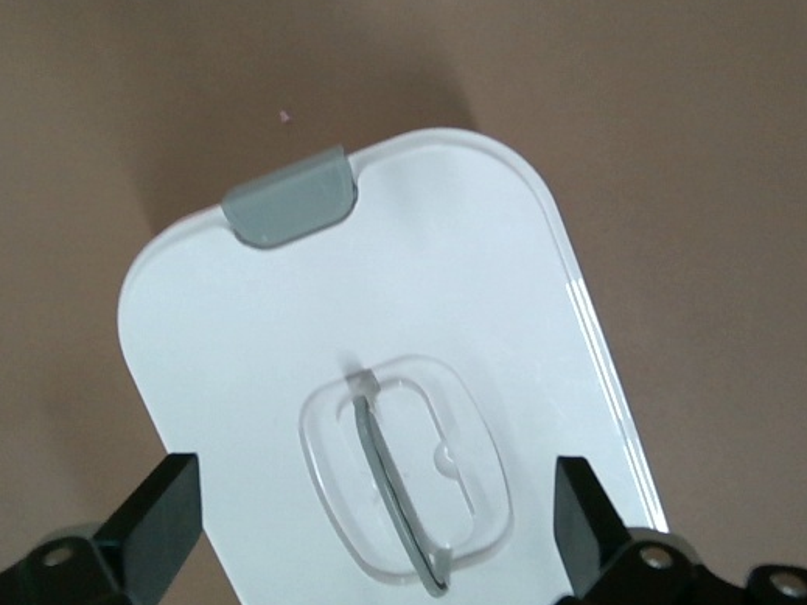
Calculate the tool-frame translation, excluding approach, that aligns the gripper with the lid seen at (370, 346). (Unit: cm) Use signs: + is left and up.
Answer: +1.2, +0.8
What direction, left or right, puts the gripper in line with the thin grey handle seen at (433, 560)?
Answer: right
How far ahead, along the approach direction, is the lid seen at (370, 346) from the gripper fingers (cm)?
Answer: 13.7
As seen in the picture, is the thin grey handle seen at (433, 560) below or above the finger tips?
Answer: below
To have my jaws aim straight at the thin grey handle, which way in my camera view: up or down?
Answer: down
